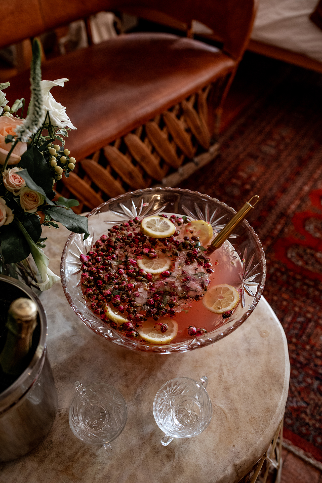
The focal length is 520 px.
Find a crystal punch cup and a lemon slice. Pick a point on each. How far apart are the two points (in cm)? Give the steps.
Crystal punch cup: pixel (182, 408), depth ≈ 76.4 cm
Lemon slice: pixel (157, 333), depth ≈ 78.6 cm
Gap across the image ≈ 11.2 cm
Depth gap = 78.6 − 76.4 = 2.2 cm
Straight-line distance = √(gap across the image² + depth gap²) = √(11.2² + 2.2²) = 11.4 cm
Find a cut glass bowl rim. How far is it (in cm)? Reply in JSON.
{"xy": [175, 346], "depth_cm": 76.3}
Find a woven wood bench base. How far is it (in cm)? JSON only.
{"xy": [150, 152], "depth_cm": 149.8}
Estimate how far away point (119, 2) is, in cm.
161.9
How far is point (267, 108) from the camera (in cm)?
213.5
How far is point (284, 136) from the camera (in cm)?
200.5
